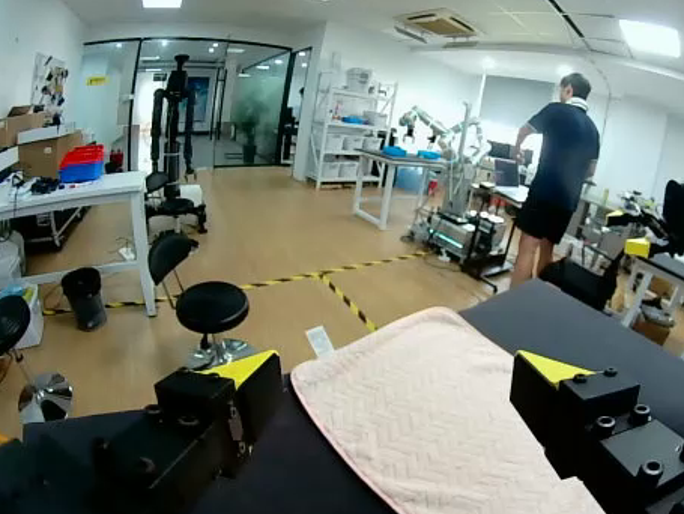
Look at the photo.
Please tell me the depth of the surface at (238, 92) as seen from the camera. approx. 14.1 ft
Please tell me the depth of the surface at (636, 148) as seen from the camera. approx. 8.9 ft
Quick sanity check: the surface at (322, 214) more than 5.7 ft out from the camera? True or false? true
